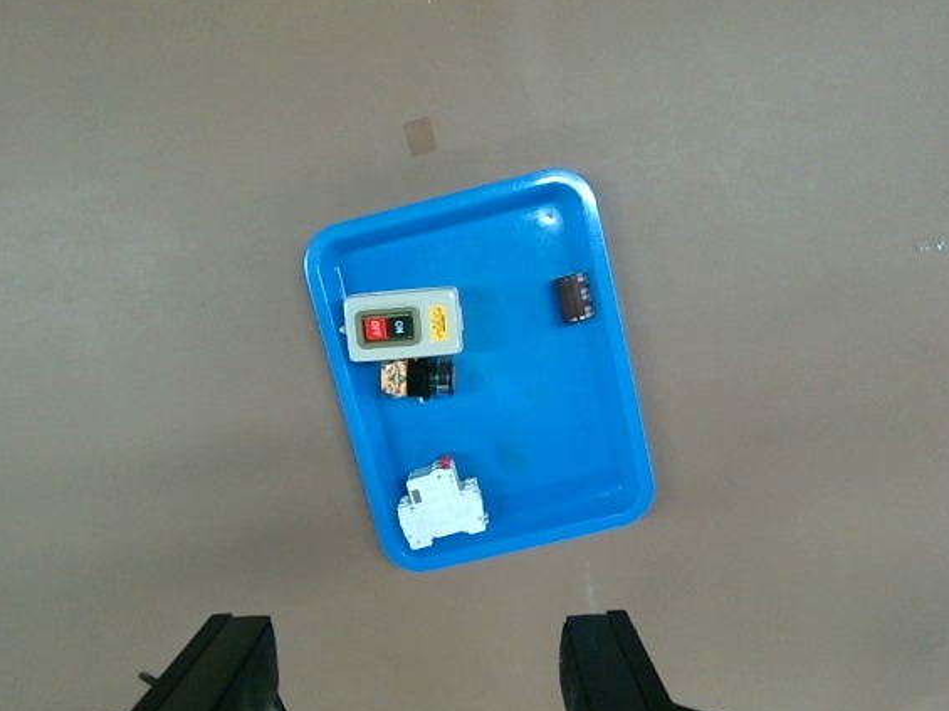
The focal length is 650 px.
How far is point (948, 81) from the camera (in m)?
0.568
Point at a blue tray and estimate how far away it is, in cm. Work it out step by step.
Position in the image: (540, 421)
Edge pixels: (441, 198), (523, 548)
Apparent span = sqrt((523 - 441)^2 + (548 - 198)^2) = 359 px
Real span: about 33.1 cm
Depth = focal length * real span / apparent span = 650 * 33.1 / 359 = 59.9 cm
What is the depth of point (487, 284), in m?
0.605
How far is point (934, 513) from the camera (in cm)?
64.1
